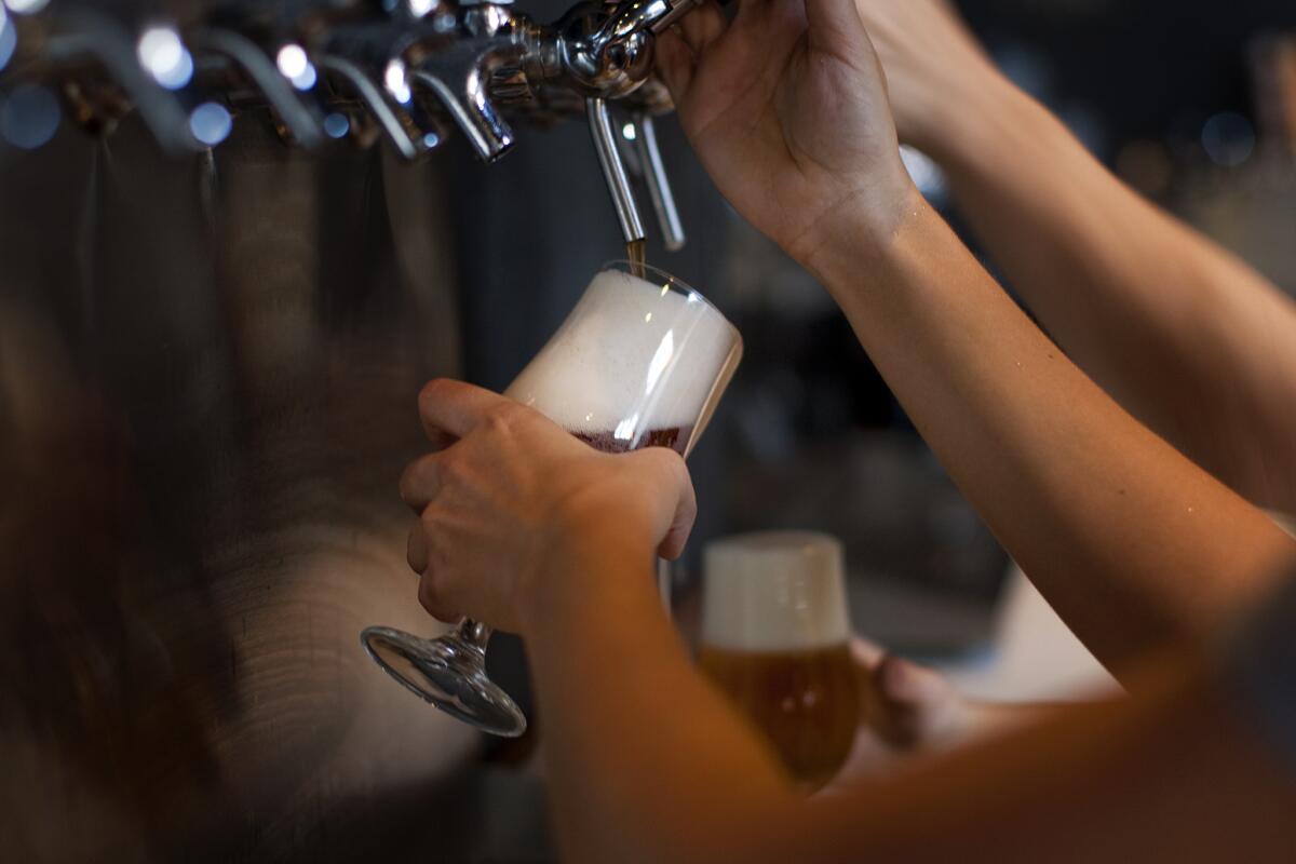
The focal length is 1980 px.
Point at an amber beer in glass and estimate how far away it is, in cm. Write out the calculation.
Pixel: (784, 644)
Endpoints: (753, 535), (823, 784)
Size in the image = √((823 − 753)² + (784 − 535)²) = 259 px
Actual size ≈ 12.9 cm
Depth = focal length × actual size / size in the image = 1980 × 12.9 / 259 = 98.6 cm
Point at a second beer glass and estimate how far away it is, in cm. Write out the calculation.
Pixel: (605, 406)
Endpoints: (430, 701), (683, 285)
Size in the image = √((683 − 430)² + (701 − 285)²) = 487 px
Actual size ≈ 19.0 cm
Depth = focal length × actual size / size in the image = 1980 × 19.0 / 487 = 77.2 cm
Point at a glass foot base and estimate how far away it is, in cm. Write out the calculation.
Pixel: (446, 677)
Endpoints: (364, 629), (525, 727)
Size in the image = √((525 − 364)² + (727 − 629)²) = 188 px
Actual size ≈ 7.2 cm
Depth = focal length × actual size / size in the image = 1980 × 7.2 / 188 = 75.8 cm
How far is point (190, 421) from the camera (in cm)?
76.3
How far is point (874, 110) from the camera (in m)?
0.842
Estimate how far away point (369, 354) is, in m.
0.886
